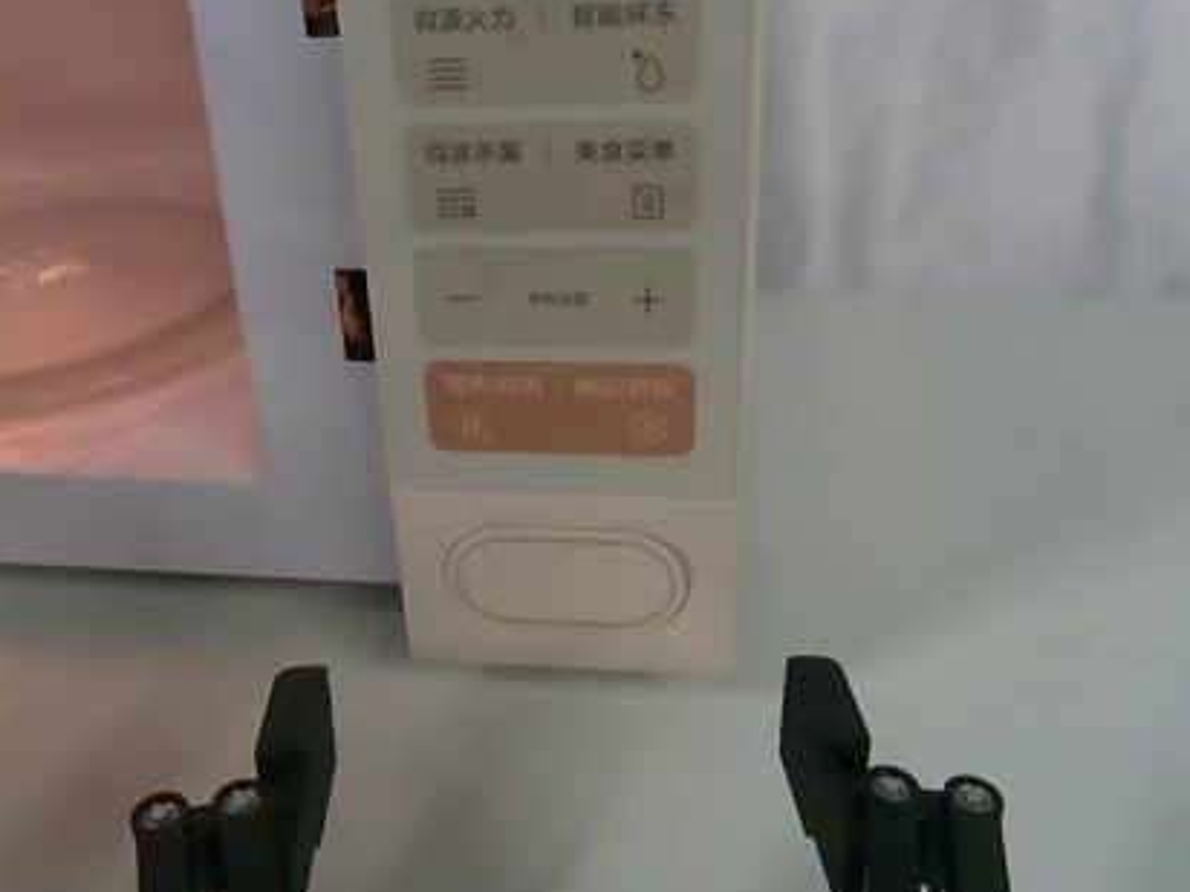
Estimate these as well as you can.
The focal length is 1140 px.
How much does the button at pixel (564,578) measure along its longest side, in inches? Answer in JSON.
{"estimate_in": 2.2}
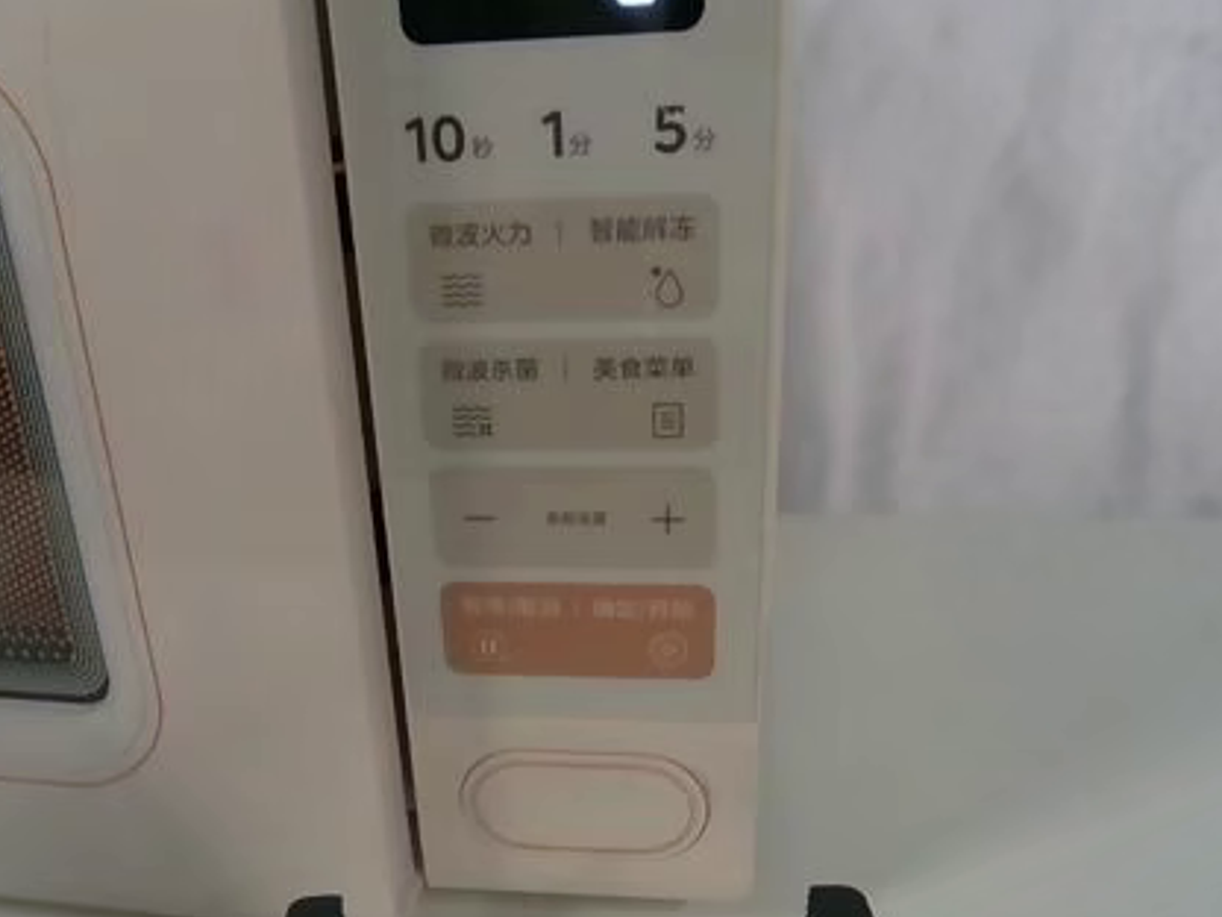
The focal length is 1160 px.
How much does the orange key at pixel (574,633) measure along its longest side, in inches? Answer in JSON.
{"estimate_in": 2.3}
